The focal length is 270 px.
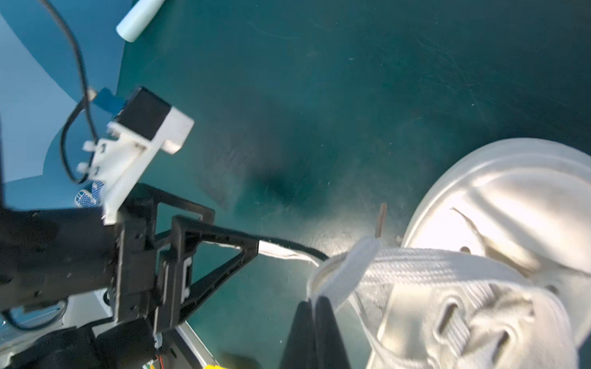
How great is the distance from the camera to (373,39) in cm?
21.1

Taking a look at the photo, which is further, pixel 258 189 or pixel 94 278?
pixel 258 189

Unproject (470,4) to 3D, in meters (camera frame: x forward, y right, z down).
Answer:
(0.171, 0.123, -0.119)

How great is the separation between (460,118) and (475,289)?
0.352 ft

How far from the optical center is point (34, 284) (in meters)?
0.167

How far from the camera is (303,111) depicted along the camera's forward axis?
255 millimetres

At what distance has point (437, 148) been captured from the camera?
0.194 meters

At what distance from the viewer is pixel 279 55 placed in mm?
265

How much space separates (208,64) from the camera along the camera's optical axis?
324mm

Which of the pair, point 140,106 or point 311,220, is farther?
point 311,220

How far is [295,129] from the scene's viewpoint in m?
0.263

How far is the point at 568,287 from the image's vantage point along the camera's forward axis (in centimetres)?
12.6

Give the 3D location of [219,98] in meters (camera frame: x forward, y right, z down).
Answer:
(0.319, -0.090, -0.098)

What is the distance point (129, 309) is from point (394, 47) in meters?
0.254

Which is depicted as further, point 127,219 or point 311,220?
point 311,220

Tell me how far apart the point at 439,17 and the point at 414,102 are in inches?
2.34

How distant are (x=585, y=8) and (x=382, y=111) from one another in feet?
0.428

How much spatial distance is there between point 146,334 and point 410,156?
40.3 cm

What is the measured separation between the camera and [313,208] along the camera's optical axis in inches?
10.23

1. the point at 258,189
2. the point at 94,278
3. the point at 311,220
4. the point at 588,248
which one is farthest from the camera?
the point at 258,189

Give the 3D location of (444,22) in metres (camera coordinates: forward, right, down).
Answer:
(0.181, 0.110, -0.112)

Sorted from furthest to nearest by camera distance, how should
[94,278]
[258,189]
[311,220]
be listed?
[258,189]
[311,220]
[94,278]

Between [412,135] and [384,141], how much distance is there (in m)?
0.022
